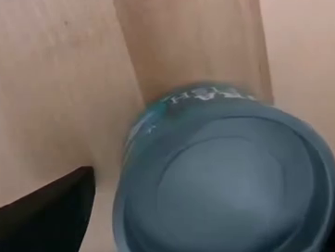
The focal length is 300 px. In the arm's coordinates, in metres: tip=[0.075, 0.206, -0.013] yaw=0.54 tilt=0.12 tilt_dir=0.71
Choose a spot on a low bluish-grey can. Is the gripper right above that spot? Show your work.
Low bluish-grey can: pixel (225, 202)
Where the gripper would land: (205, 177)
Error right in the picture ~ 0.001 m
Error up in the picture ~ 0.007 m, ignoring height (the point only appears below the landing spot because of the viewpoint)
Picture right, in the arm's axes = (cos(yaw), sin(yaw)) = (cos(0.54), sin(0.54)) = (0.858, 0.514)
Picture up, in the arm's axes = (-sin(yaw), cos(yaw)) = (-0.514, 0.858)
Move = error right * picture right + error up * picture up = 0.001 * (0.858, 0.514) + 0.007 * (-0.514, 0.858) = (-0.003, 0.007) m
Goal = tip + move = (0.075, 0.206) + (-0.003, 0.007) = (0.072, 0.213) m
Length of the move = sqrt((-0.003)**2 + 0.007**2) = 0.008 m
Lined up (within 0.02 m)? 0.008 < 0.02, so yes
